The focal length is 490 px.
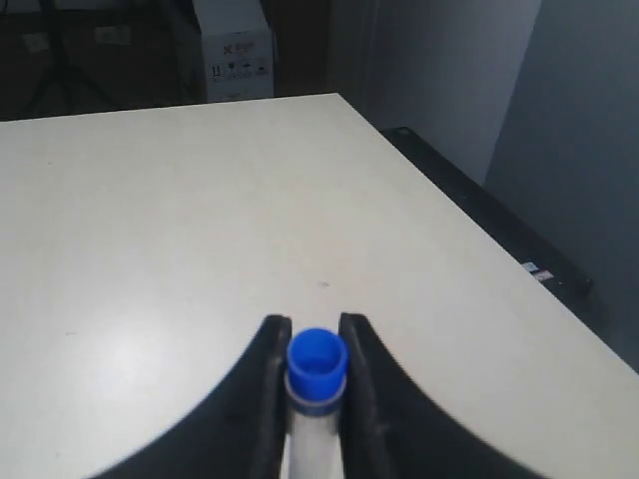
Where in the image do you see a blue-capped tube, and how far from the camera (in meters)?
[317, 364], 0.100 meters

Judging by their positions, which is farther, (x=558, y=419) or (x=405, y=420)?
(x=558, y=419)

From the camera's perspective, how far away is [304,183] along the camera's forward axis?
1.855ft

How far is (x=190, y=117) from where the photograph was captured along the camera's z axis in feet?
2.227

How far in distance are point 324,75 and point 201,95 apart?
47.6 centimetres

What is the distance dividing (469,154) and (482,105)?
0.108m

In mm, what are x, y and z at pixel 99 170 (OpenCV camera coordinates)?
(-244, -54, 553)

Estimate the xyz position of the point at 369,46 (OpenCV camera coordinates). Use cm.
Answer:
(14.3, -47.9, 137.1)

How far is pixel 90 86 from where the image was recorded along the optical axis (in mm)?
1309

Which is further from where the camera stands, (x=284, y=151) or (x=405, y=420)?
(x=284, y=151)

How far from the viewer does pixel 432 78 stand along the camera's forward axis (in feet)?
3.626

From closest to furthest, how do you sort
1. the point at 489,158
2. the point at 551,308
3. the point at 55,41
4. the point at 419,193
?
1. the point at 551,308
2. the point at 419,193
3. the point at 489,158
4. the point at 55,41

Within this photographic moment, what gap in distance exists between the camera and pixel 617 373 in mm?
382

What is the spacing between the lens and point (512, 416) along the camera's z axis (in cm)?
34.4

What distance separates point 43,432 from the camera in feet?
1.013

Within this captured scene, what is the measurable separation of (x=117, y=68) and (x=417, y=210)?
49.15 inches

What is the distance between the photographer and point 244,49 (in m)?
1.326

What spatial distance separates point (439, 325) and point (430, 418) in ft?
1.136
